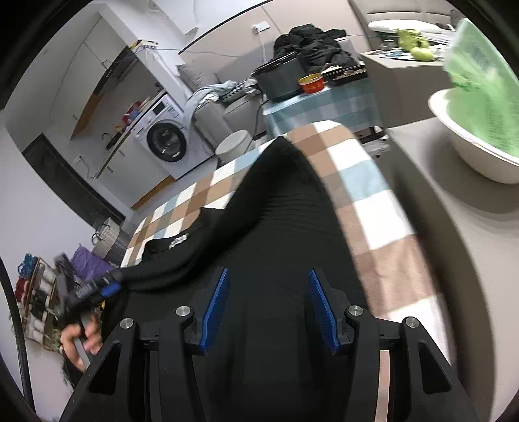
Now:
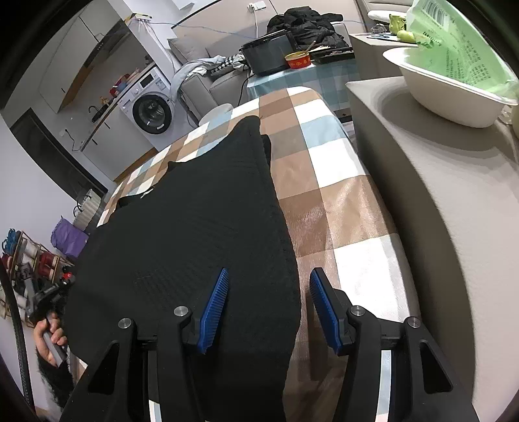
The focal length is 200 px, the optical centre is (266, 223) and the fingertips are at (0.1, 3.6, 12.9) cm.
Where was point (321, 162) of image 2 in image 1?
[369, 220]
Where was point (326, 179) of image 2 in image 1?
[377, 240]
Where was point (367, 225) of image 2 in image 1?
[417, 287]
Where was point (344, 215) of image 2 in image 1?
[397, 280]
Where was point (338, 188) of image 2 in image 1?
[388, 250]
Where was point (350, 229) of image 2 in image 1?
[402, 293]
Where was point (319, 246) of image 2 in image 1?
[376, 310]
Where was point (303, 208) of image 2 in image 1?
[356, 272]
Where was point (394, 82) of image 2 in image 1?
[433, 129]
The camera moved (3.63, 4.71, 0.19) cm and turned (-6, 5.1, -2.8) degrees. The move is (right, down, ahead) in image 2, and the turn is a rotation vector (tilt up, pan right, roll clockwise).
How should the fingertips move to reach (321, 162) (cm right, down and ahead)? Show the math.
Same point in image 1: (369, 220)
Lens distortion: too large to triangulate
Depth by eye ~ 20.5 cm
Right of the camera ~ 6.0 cm
Down from the camera ~ -6.7 cm
From the fingertips = (right, down, depth) - fingertips = (6.0, -6.7, 20.5) - (0.1, 3.6, 12.9) = (5.9, -10.3, 7.6) cm
If I closed now, would that point be between the fingertips? no
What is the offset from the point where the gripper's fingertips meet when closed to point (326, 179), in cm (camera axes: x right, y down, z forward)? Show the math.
Same point in image 1: (377, 240)
Lens distortion: too large to triangulate
Depth by eye ~ 18.9 cm
Right of the camera ~ 6.0 cm
Down from the camera ~ -4.4 cm
From the fingertips = (right, down, depth) - fingertips = (6.0, -4.4, 18.9) - (0.1, 3.6, 12.9) = (5.9, -8.0, 6.0) cm
If I closed now, would that point be between the fingertips? no
